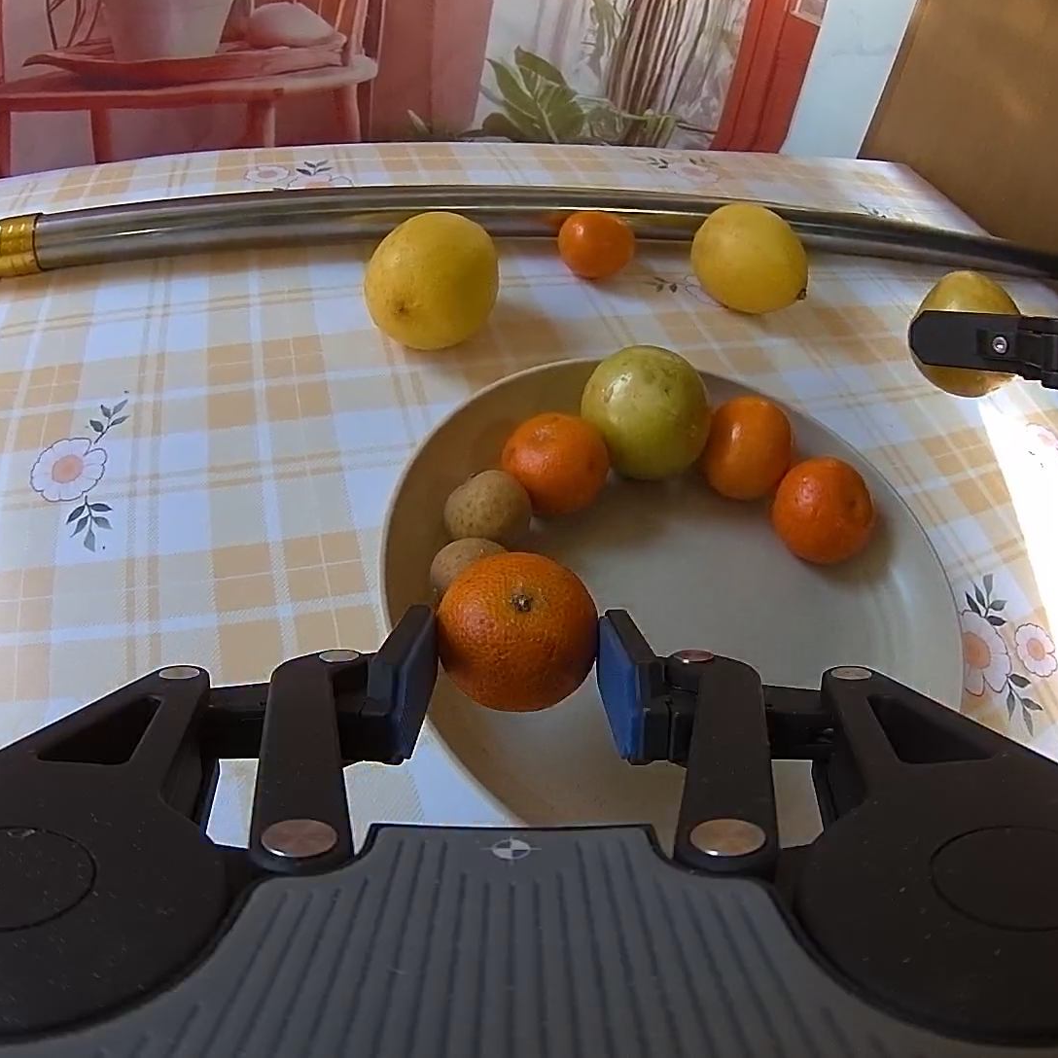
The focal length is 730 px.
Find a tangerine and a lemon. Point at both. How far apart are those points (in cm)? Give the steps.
Tangerine: at (517, 617), depth ≈ 14.6 cm
Lemon: at (431, 283), depth ≈ 27.4 cm
Offset across the image ≈ 10.3 cm
Depth offset = 27.4 - 14.6 = 12.8 cm
Total distance = sqrt(offset across the image^2 + depth offset^2) = sqrt(10.3^2 + 12.8^2) = 16.4 cm
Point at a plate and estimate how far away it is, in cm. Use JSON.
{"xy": [701, 573], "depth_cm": 24.5}
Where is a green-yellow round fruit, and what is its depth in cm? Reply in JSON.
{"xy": [961, 292], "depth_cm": 21.6}
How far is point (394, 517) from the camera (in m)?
0.210
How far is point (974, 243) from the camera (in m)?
0.461
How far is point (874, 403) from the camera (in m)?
0.336
